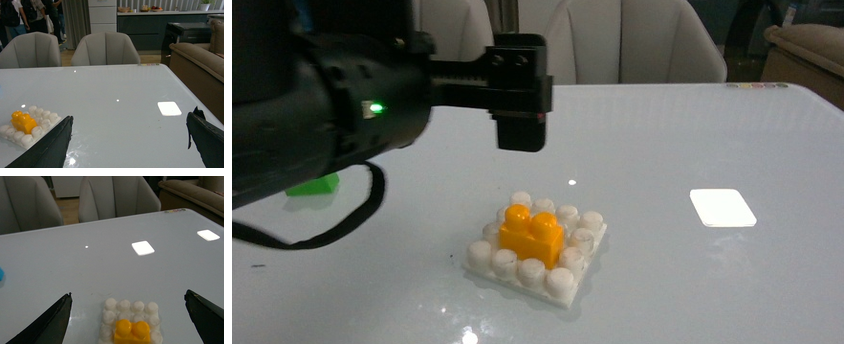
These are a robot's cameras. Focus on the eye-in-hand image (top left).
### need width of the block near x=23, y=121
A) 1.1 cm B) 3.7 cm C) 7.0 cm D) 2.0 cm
C

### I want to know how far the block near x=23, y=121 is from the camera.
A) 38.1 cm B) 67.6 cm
A

